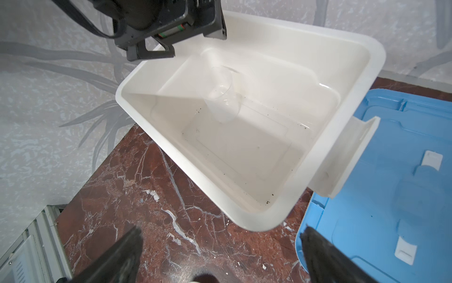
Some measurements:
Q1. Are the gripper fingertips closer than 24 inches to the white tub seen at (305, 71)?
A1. yes

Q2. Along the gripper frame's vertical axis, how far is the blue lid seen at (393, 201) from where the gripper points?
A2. down by 3.8 inches

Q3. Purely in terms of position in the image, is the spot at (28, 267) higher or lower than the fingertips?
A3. lower

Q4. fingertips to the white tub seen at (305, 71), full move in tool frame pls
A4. right by 5.2 inches / up by 2.7 inches / forward by 7.7 inches

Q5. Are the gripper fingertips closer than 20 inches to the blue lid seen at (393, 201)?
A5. yes

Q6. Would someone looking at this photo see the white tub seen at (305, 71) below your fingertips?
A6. no

